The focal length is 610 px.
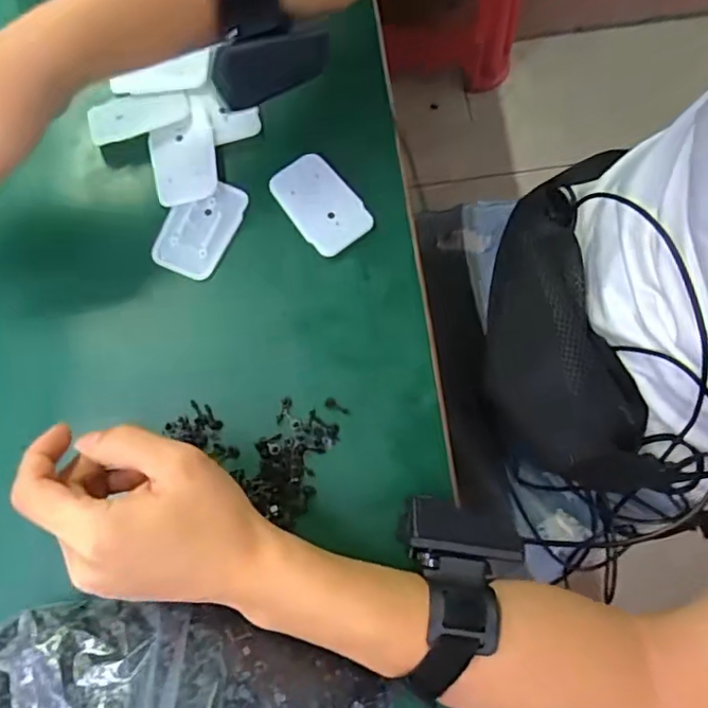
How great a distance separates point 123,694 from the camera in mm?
299

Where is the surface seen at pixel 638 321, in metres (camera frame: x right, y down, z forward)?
(0.200, -0.023, 0.431)

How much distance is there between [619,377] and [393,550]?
0.226 metres

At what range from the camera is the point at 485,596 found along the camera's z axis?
0.319 metres

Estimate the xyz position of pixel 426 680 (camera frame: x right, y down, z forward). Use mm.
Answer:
(36, 161, 303)

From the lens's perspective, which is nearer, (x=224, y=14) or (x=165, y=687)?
(x=165, y=687)

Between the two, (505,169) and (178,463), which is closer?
(178,463)

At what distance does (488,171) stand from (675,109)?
0.372m

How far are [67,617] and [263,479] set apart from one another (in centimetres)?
12.5

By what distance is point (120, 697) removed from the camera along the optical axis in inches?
11.75

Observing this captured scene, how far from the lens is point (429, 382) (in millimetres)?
398

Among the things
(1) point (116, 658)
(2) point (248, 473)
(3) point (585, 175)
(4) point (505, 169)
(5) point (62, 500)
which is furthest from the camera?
(4) point (505, 169)

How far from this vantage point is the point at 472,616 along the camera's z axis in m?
0.307

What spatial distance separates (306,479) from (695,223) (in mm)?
270

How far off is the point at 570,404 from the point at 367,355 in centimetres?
16.5

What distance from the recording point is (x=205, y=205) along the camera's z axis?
0.413 m

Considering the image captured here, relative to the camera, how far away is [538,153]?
1223 mm

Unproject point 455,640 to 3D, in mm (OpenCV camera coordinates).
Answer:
(50, 140, 300)

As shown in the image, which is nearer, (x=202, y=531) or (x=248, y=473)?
(x=202, y=531)

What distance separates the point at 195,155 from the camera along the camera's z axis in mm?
420

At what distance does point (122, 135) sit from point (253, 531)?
0.281 m

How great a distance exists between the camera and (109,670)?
0.303 meters

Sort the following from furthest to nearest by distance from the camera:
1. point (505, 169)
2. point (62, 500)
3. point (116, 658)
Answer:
1. point (505, 169)
2. point (116, 658)
3. point (62, 500)
